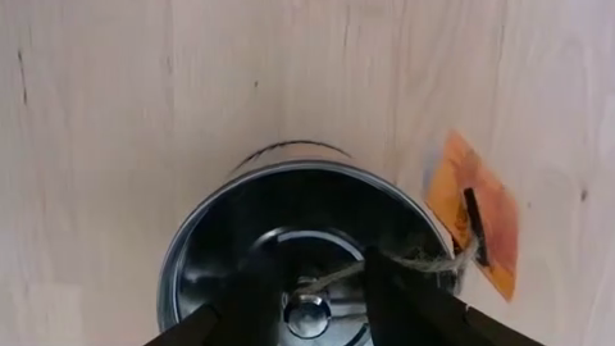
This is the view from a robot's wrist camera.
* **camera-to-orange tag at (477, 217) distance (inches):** 7
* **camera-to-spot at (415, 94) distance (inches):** 7
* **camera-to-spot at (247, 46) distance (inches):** 6
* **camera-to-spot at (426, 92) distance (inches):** 7
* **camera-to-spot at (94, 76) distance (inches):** 6
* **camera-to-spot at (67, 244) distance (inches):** 7
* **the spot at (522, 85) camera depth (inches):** 7
